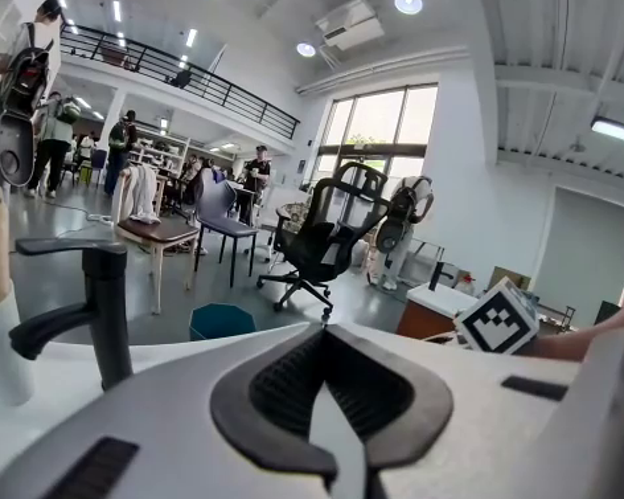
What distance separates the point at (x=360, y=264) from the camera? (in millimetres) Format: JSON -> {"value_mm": 3424}
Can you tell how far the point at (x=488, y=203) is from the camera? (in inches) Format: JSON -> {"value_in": 103.9}
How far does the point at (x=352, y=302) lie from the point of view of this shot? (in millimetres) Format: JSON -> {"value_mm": 1882}
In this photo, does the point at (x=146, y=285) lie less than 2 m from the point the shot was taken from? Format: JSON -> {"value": true}
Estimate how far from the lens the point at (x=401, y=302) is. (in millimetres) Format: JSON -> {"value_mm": 2191}
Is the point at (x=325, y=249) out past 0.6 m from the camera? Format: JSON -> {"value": true}
